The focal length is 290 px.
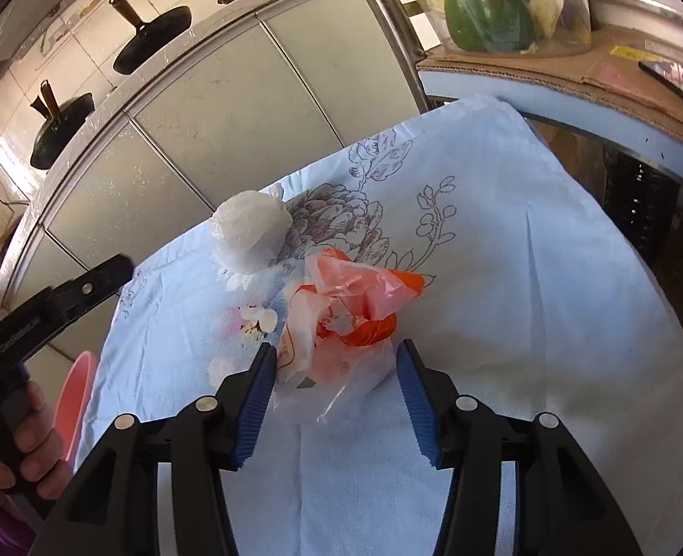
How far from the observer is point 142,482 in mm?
48

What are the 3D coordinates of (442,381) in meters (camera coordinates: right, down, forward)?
(0.034, 0.035, 0.090)

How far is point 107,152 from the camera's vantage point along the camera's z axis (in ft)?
1.618

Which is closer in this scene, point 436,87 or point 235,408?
point 235,408

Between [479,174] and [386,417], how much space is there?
0.153 m

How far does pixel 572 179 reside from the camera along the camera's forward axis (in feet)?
0.390

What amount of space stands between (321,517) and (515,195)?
0.635 feet

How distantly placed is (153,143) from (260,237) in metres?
0.610

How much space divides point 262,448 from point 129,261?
5.43 inches

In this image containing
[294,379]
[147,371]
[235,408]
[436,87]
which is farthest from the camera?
[436,87]

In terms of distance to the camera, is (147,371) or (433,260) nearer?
(433,260)

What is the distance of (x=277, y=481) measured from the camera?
0.119 m

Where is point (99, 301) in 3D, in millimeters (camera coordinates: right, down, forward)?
(-142, 15, 128)

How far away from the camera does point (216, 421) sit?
71 millimetres

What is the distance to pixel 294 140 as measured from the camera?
0.721 metres

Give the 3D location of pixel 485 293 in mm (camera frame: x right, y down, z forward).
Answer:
(69, 8, 129)

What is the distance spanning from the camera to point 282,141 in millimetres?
707

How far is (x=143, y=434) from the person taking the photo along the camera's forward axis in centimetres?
6.3

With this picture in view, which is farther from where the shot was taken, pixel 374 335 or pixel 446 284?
pixel 446 284

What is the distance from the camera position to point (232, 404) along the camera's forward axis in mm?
79

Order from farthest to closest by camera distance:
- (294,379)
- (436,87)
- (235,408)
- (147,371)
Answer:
(436,87) > (147,371) > (294,379) > (235,408)

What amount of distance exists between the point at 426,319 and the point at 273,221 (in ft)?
0.410

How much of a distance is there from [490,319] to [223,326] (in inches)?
7.20
